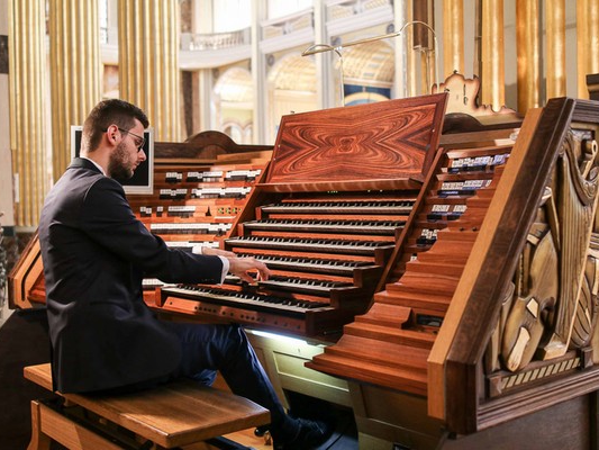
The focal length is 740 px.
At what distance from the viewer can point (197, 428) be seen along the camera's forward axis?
2242 mm

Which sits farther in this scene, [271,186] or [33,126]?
[33,126]

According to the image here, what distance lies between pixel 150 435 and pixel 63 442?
741mm

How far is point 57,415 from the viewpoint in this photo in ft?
9.31

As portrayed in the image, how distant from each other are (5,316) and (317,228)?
4438mm

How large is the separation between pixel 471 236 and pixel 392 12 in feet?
47.9

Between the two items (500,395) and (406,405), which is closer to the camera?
(500,395)

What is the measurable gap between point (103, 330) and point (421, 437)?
1.14 meters

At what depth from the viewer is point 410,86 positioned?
7.20m

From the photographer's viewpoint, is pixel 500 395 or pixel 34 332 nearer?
pixel 500 395

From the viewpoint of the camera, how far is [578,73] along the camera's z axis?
5.89 m

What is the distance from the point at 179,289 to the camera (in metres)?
3.41

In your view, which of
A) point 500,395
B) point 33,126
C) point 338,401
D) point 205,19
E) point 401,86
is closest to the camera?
point 500,395

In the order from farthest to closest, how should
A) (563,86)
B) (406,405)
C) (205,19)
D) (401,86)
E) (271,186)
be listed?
(205,19) → (401,86) → (563,86) → (271,186) → (406,405)

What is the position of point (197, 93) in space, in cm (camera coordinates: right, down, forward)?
(-310, -397, 2260)

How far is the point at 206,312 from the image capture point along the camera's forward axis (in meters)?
3.19

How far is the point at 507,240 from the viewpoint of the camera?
206cm

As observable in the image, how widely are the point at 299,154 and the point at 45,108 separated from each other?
9.02m

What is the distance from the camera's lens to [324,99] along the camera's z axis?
57.4 feet

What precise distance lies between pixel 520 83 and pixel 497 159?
397 centimetres

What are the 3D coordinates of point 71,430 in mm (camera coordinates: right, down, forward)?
(-841, 756, 2753)

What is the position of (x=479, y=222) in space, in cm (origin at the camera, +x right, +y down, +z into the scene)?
(60, -1, 248)

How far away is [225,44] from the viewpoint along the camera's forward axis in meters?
21.5
